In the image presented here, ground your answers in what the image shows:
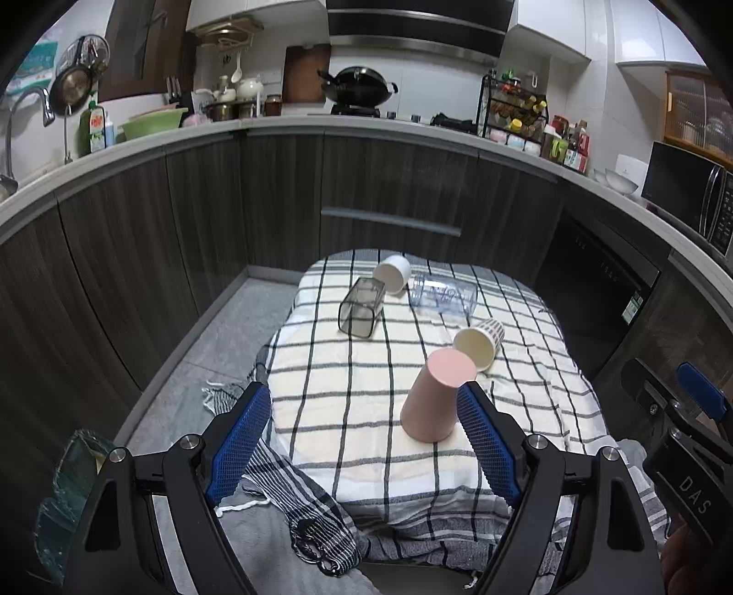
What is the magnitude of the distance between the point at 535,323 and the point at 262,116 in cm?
161.1

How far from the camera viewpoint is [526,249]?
106.9 centimetres

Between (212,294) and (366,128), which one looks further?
(212,294)

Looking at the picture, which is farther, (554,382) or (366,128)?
(366,128)

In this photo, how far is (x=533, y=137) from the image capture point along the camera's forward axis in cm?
102.6

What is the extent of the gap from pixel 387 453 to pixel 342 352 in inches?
7.06

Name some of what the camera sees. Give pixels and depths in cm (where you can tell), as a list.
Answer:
- white cup (392, 273): 54.8 cm
- grey tiled floor (216, 339): 107.1 cm
- striped towel (316, 517)
- smoky square glass (360, 309)
- pink cup (435, 394): 27.8 cm
- checked cloth (348, 389): 38.1 cm

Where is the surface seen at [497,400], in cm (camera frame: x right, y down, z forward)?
(20.4, 13.7, 37.9)

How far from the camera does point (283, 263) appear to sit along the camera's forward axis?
4.364 ft

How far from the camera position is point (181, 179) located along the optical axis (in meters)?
0.716

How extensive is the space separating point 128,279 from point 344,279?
0.630 metres

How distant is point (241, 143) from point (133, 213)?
2.067 feet

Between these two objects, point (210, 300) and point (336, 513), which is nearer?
point (336, 513)

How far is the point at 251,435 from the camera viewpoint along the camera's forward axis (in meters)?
0.089

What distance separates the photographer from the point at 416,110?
1252 millimetres

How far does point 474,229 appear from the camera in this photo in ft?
3.530

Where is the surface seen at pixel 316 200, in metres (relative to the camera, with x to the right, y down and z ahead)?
(-0.199, -0.464, 1.113)

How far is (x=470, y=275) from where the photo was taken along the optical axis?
2.214ft
